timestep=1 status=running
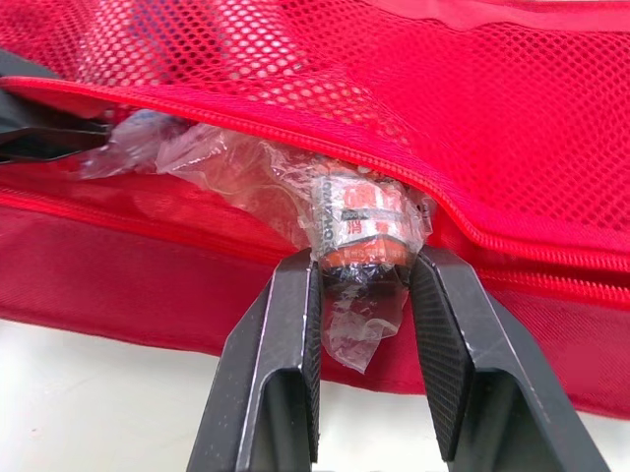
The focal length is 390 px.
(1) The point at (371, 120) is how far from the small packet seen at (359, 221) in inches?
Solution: Roughly 1.5in.
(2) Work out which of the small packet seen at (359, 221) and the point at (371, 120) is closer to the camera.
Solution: That's the small packet seen at (359, 221).
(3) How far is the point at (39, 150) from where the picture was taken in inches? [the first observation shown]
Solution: It's about 4.4in away.
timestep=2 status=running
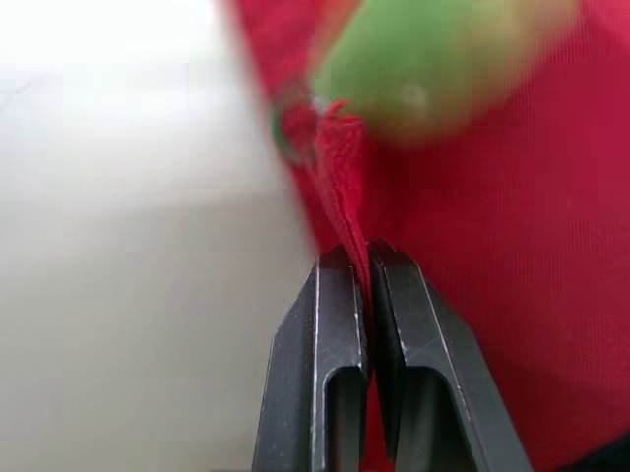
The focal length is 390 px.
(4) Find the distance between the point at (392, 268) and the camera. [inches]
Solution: It's roughly 2.9in from the lens.
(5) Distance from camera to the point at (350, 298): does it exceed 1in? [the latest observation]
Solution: yes
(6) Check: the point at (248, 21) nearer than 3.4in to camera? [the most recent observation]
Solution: no
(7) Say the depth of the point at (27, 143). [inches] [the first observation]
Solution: Approximately 4.3in.
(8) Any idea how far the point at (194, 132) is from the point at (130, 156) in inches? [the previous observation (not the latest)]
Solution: Roughly 1.3in.
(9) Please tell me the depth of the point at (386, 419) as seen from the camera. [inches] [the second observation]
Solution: That's 2.8in.
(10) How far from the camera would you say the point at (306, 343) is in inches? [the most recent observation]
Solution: I'd estimate 2.4in.
